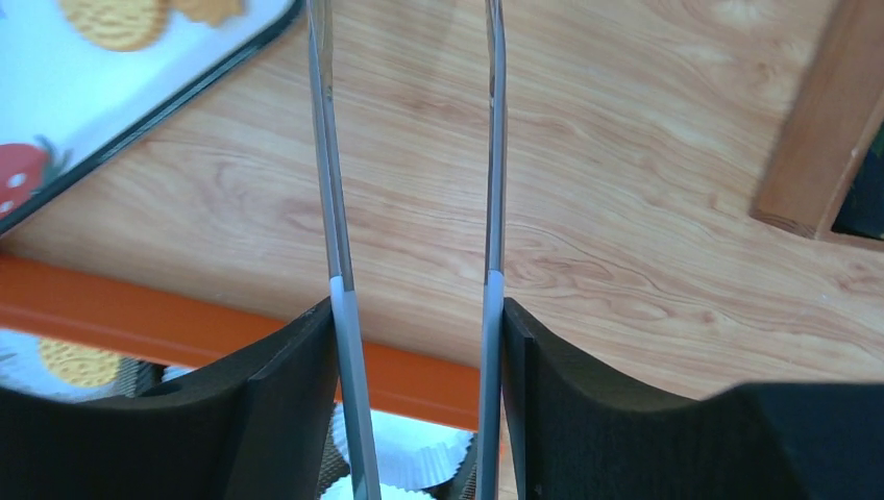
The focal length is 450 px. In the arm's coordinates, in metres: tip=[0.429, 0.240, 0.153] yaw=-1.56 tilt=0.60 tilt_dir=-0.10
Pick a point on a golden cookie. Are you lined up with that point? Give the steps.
Golden cookie: pixel (121, 25)
Spot straight below the gripper: (413, 223)
Offset right in the picture ≈ -0.140 m
Offset up in the picture ≈ 0.106 m
Picture right, in the arm's axes = (cos(yaw), sin(yaw)) = (cos(-1.56), sin(-1.56)) = (0.011, -1.000)
Picture up, in the arm's axes = (-sin(yaw), cos(yaw)) = (1.000, 0.011)
Move = offset right × picture right + offset up × picture up = -0.140 × (0.011, -1.000) + 0.106 × (1.000, 0.011) = (0.104, 0.141) m
Goal = tip + move = (0.429, 0.240) + (0.104, 0.141) = (0.533, 0.381) m
Distance to move = √(0.104² + 0.141²) = 0.175 m
Lined up (within 0.02 m)? 0.175 ≥ 0.02, so no
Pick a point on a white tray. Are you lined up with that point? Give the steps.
White tray: pixel (87, 96)
Spot straight below the gripper: (413, 223)
Offset right in the picture ≈ -0.167 m
Offset up in the picture ≈ 0.074 m
Picture right, in the arm's axes = (cos(yaw), sin(yaw)) = (cos(-1.56), sin(-1.56)) = (0.011, -1.000)
Picture up, in the arm's axes = (-sin(yaw), cos(yaw)) = (1.000, 0.011)
Move = offset right × picture right + offset up × picture up = -0.167 × (0.011, -1.000) + 0.074 × (1.000, 0.011) = (0.072, 0.168) m
Goal = tip + move = (0.429, 0.240) + (0.072, 0.168) = (0.501, 0.408) m
Distance to move = √(0.072² + 0.168²) = 0.183 m
Lined up (within 0.02 m)? 0.183 ≥ 0.02, so no
